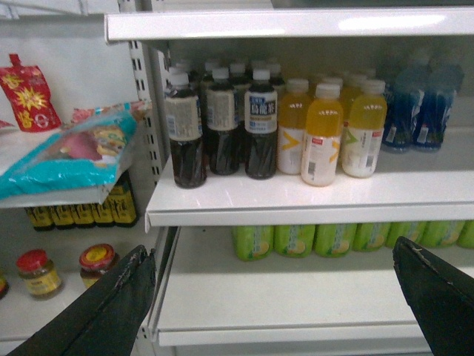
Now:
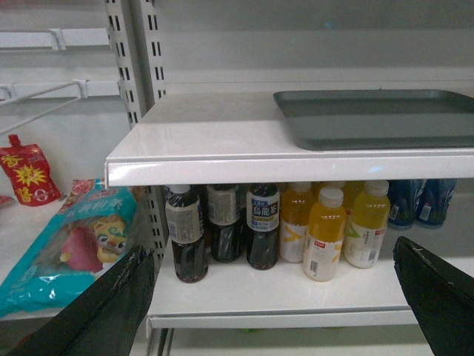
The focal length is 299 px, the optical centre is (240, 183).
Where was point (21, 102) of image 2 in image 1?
[21, 22]
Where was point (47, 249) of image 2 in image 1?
[48, 149]
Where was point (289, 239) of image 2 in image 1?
[287, 147]
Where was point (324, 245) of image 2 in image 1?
[321, 142]
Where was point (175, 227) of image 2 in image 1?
[173, 121]
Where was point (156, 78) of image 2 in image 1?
[156, 1]
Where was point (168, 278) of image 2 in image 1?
[167, 185]
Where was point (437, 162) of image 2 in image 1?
[431, 18]
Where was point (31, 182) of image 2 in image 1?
[32, 106]
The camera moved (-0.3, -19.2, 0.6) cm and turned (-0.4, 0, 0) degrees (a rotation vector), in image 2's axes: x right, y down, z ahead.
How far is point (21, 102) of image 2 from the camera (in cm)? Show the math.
In image 1: (21, 22)
Lens distortion: small
Without the rotation = (21, 22) rotated by (0.4, 0, 0) degrees = (20, 19)
Parallax in y = 19 - 102 = -83 px
Pixels from centre = 19 - 183 = -164 px
Depth = (focal length * move down - pixels from centre * move ahead) / parallax = (299 * (-19.2) - (-164) * 0.6) / (-83) = (-5740.8 - (-98.4)) / (-83) = -5642.4 / (-83) = 68.0 cm
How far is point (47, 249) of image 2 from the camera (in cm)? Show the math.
In image 1: (48, 149)
Lens distortion: small
Without the rotation = (48, 149) rotated by (0.4, 0, 0) degrees = (48, 147)
Parallax in y = 147 - 249 = -102 px
Pixels from centre = 147 - 183 = -36 px
Depth = (focal length * move down - pixels from centre * move ahead) / parallax = (299 * (-19.2) - (-36) * 0.6) / (-102) = (-5740.8 - (-21.6)) / (-102) = -5719.2 / (-102) = 56.1 cm
